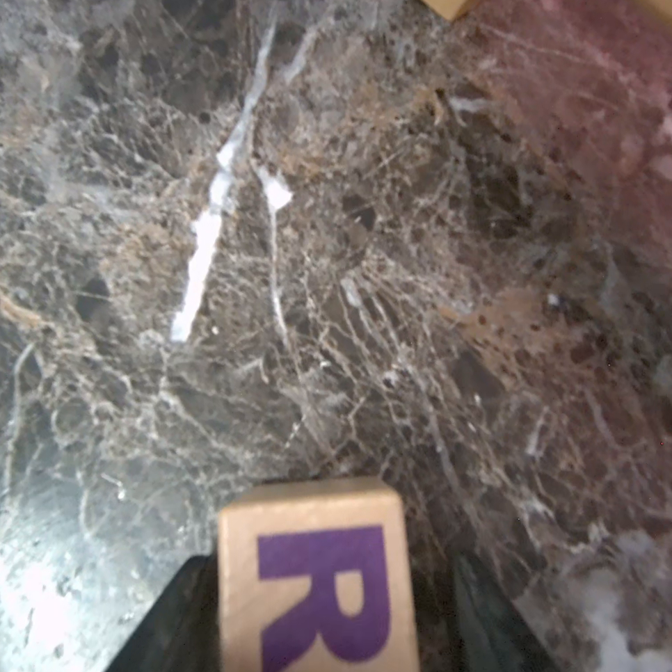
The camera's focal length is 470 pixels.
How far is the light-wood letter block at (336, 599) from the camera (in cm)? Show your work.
True size ≈ 3.0 cm
Endpoints: (220, 606), (412, 595)
Size in pixels = √((412 − 220)² + (606 − 595)²) = 192 px
Distance from the camera = focal length × true size / size in pixels = 470 × 3.0 / 192 = 7.3 cm
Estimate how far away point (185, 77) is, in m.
0.125
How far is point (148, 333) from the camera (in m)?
0.110
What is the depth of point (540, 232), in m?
0.117
